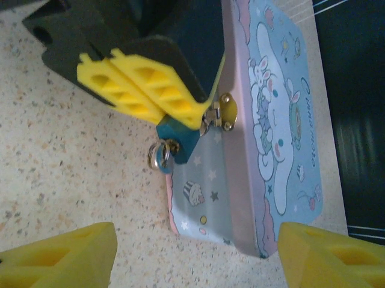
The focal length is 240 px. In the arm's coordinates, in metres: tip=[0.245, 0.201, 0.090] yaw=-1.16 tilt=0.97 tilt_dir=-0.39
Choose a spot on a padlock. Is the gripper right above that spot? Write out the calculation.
Padlock: at (178, 135)
Going straight down, the gripper lands at: (104, 215)
Gap right in the image ~ 0.006 m
Gap up in the image ~ 0.044 m
Image right, in the arm's axes = (cos(yaw), sin(yaw)) = (cos(-1.16), sin(-1.16)) = (0.399, -0.917)
Image up, in the arm's axes = (-sin(yaw), cos(yaw)) = (0.917, 0.399)
Move = gap right * image right + gap up * image up = 0.006 * (0.399, -0.917) + 0.044 * (0.917, 0.399) = (0.043, 0.012) m
Goal = tip + move = (0.245, 0.201) + (0.043, 0.012) = (0.288, 0.213) m
Distance to move = sqrt(0.043**2 + 0.012**2) = 0.045 m
Lined up (within 0.02 m)? 0.045 >= 0.02, so no
